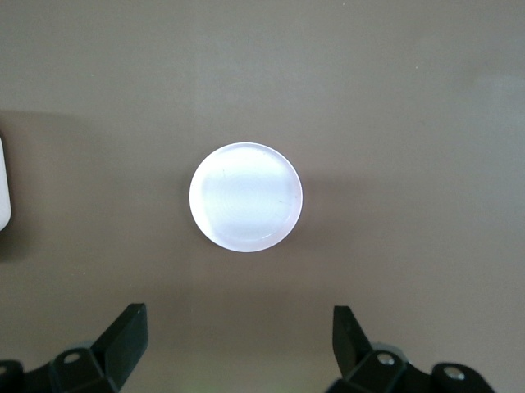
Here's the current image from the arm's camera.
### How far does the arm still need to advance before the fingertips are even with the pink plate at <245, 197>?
0.379 meters

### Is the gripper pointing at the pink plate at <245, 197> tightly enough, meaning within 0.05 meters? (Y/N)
Y

